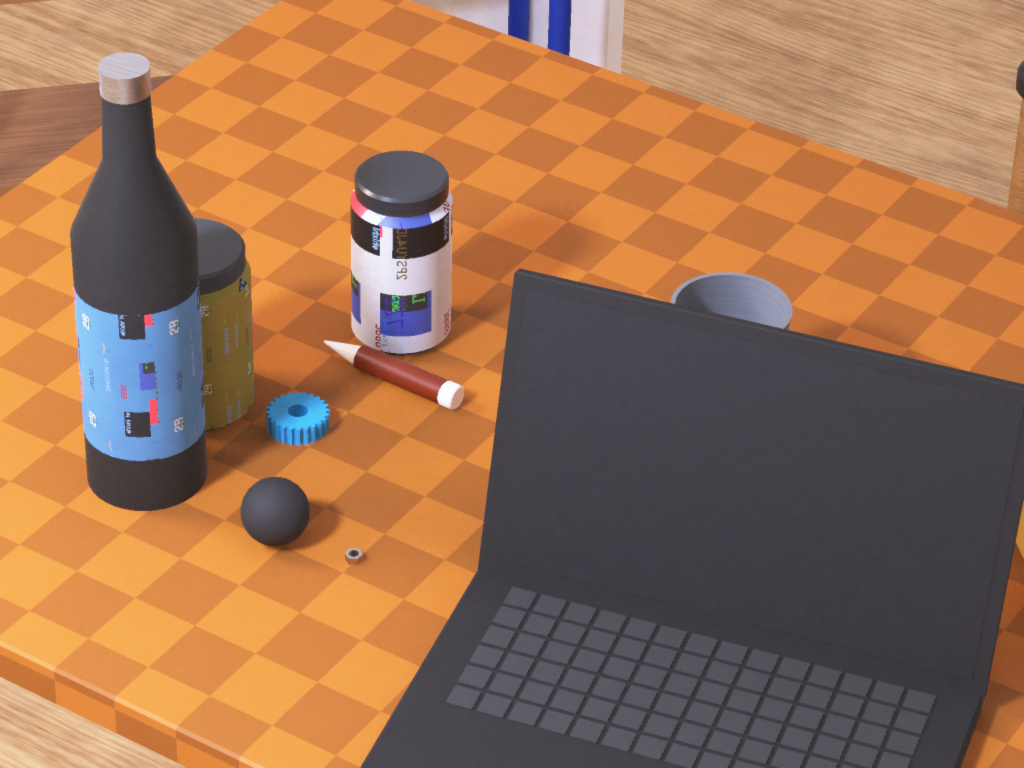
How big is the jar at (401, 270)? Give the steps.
True span ~ 13.6 cm
Edge pixels: (401, 150), (401, 354)
Span in pixels = 354 - 150 = 204 px
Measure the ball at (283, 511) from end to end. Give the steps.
True span ~ 4.2 cm
Edge pixels: (240, 511), (309, 511)
Span in pixels = 309 - 240 = 69 px
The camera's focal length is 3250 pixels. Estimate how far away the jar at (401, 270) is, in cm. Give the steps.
Depth = focal length * true span / span in pixels = 3250 * 13.6 / 204 = 216.7 cm
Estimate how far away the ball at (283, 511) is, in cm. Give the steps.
Depth = focal length * true span / span in pixels = 3250 * 4.2 / 69 = 197.8 cm
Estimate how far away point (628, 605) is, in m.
1.950
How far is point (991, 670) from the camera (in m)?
1.929
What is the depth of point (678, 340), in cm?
188.3
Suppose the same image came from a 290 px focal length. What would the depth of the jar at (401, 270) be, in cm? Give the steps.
Depth = focal length * true span / span in pixels = 290 * 13.6 / 204 = 19.3 cm
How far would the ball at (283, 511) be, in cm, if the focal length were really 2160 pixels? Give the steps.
Depth = focal length * true span / span in pixels = 2160 * 4.2 / 69 = 131.5 cm
